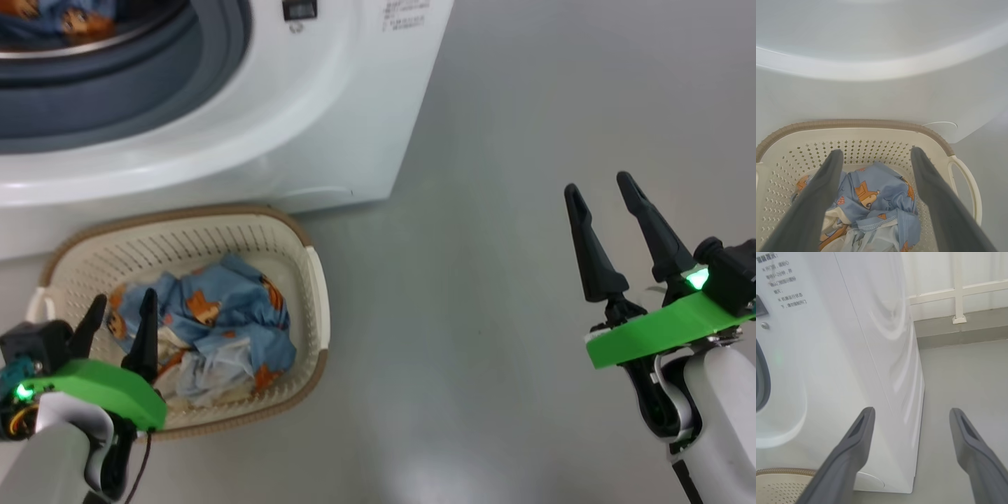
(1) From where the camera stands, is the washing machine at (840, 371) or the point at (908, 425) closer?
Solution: washing machine at (840, 371)
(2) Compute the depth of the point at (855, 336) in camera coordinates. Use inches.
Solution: 9.0
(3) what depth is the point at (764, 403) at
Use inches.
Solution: 13.5
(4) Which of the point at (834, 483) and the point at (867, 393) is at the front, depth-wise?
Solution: point at (834, 483)
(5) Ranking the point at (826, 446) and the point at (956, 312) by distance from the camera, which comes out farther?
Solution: point at (956, 312)
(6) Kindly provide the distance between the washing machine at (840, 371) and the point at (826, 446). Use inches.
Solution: 7.2
